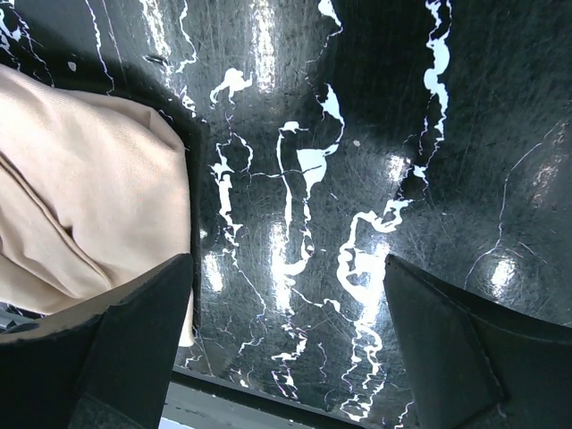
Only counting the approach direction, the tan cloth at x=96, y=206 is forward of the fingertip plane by 4.4 centimeters.
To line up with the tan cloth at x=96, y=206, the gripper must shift left.
